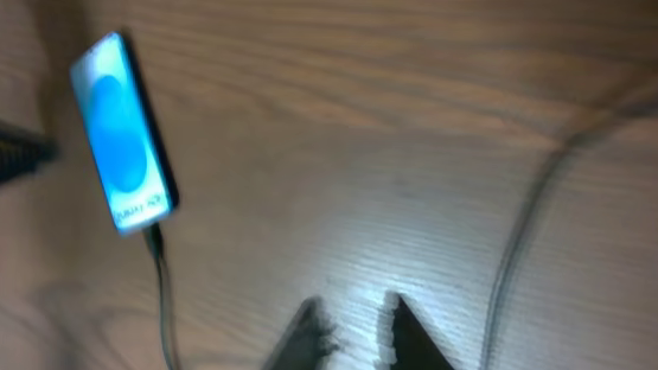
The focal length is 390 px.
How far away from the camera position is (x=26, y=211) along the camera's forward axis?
41.1cm

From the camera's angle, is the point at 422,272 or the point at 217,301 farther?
the point at 217,301

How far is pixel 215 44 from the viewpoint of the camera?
0.289 metres

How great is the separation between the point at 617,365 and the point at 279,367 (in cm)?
21.4

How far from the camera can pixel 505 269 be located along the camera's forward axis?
0.214m

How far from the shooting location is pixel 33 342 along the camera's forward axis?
0.426 metres

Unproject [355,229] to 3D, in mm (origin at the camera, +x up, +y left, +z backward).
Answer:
(-29, -17, -252)

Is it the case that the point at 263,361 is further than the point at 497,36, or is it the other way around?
the point at 263,361

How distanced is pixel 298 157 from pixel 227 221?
8.0 centimetres

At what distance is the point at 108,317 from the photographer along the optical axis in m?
0.368

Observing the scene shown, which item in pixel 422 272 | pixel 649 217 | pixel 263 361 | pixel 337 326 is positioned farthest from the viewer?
pixel 263 361

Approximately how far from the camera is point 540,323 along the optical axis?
0.208 meters

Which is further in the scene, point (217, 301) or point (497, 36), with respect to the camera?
point (217, 301)

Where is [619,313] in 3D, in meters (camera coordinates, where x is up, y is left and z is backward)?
(-0.067, -0.151, -0.191)

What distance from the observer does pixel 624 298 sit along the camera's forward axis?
0.624 ft

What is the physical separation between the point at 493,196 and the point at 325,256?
11.6cm

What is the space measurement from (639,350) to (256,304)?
9.33 inches

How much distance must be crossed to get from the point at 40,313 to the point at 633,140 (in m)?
0.536

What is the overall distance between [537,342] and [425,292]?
6.7 cm

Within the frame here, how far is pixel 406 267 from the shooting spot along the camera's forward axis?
23.9 centimetres

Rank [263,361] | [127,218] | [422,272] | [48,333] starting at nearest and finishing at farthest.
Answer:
[422,272], [263,361], [127,218], [48,333]

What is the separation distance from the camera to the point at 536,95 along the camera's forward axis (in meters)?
0.200

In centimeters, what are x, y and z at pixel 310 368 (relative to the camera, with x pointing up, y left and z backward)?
(-3.2, 0.3, -6.7)
